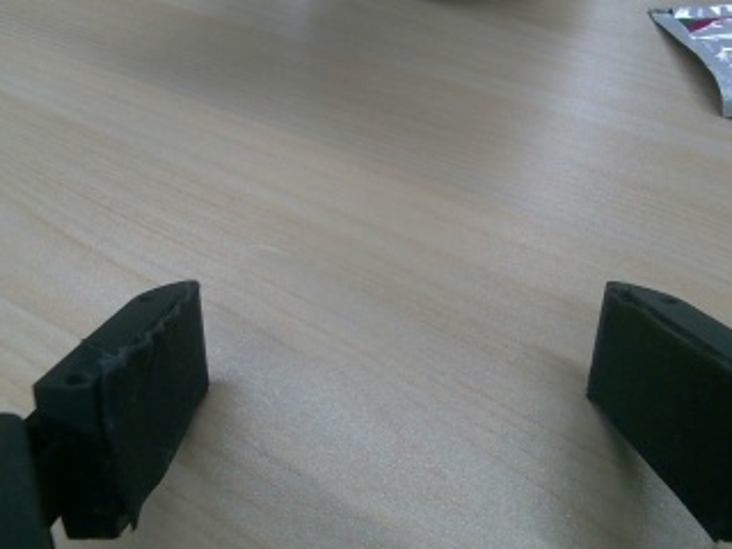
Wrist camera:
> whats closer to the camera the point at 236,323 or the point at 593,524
The point at 593,524.
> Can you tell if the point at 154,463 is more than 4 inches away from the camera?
No.
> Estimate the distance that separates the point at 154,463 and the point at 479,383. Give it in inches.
2.5 inches.
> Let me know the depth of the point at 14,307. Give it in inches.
4.4 inches.
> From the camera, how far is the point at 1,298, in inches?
4.4 inches.
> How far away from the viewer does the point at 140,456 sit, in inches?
2.6 inches.
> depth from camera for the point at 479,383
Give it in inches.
4.1 inches.
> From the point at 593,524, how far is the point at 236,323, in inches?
3.1 inches.
